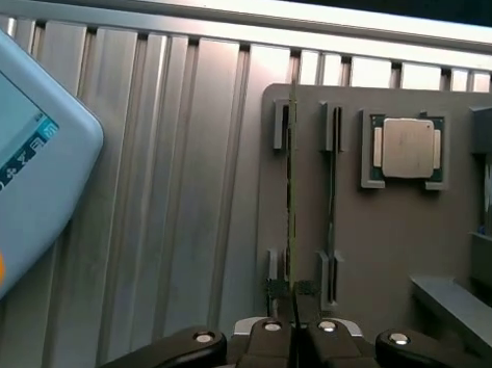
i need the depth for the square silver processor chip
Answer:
29.5 centimetres.
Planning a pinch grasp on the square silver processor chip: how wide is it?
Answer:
4.2 centimetres.
